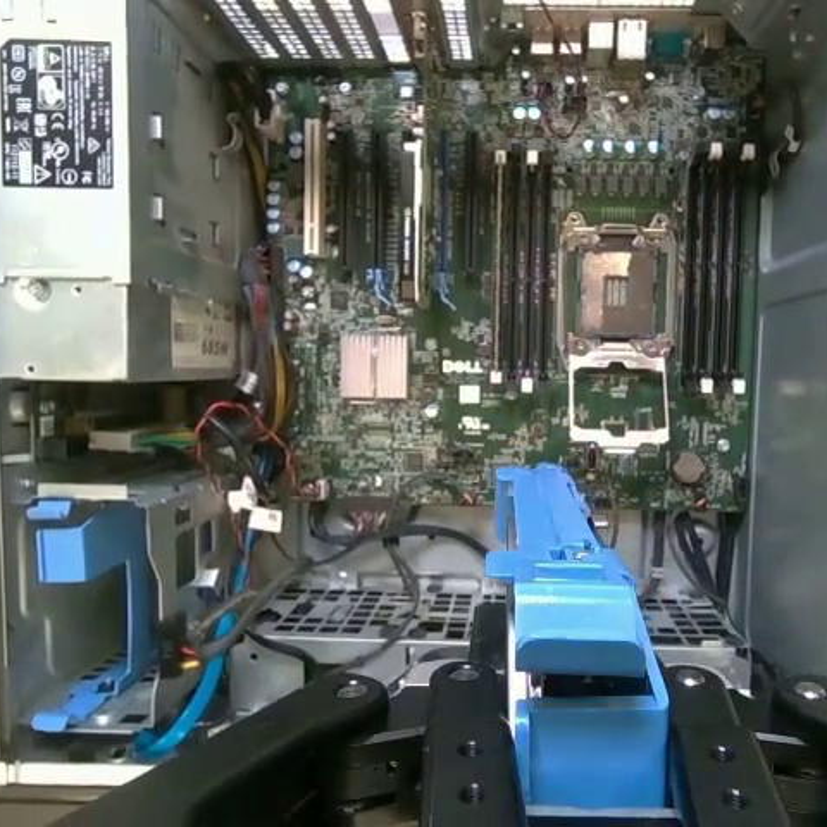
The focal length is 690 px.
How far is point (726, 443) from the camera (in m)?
0.460
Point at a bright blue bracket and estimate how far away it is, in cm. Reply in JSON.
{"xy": [81, 541], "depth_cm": 32.7}
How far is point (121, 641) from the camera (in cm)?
41.9
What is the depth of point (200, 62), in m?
0.370
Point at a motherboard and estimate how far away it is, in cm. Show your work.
Location: (516, 245)
Opposite edges: (277, 264), (753, 278)
Apparent size = sqrt((753 - 277)^2 + (278 - 264)^2) = 476 px
Actual size ≈ 31.4 cm
Distance from the camera = focal length * actual size / apparent size = 690 * 31.4 / 476 = 45.5 cm
